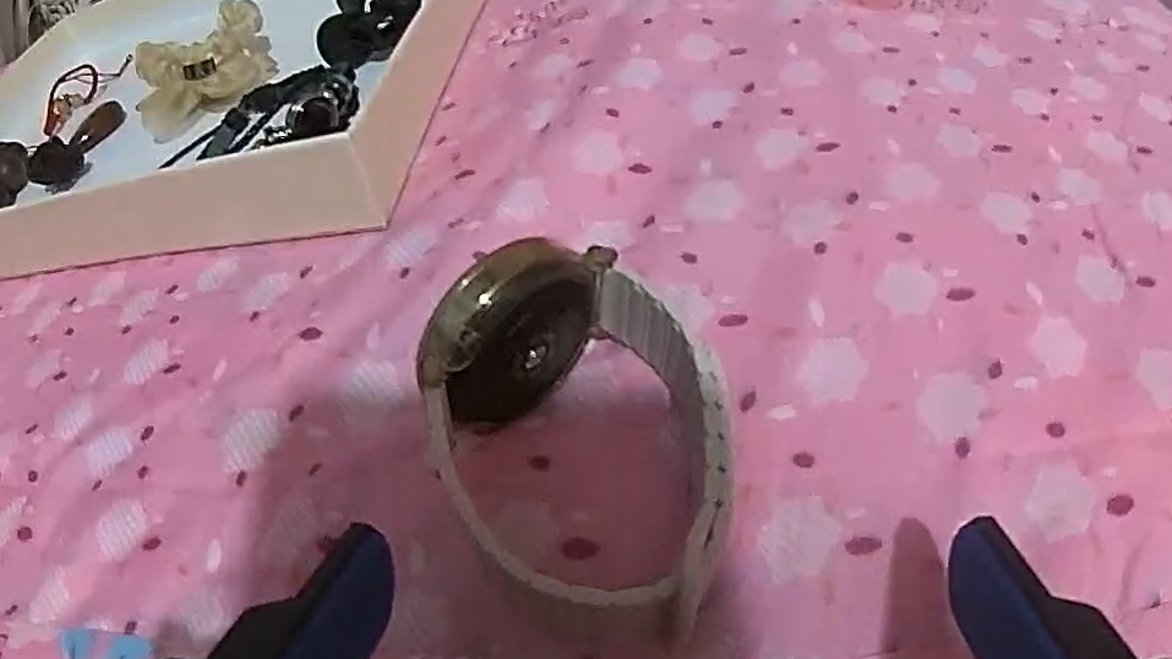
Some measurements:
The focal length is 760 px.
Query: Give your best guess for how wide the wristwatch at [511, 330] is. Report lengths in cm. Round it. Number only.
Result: 5
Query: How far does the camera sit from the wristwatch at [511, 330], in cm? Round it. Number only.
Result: 14
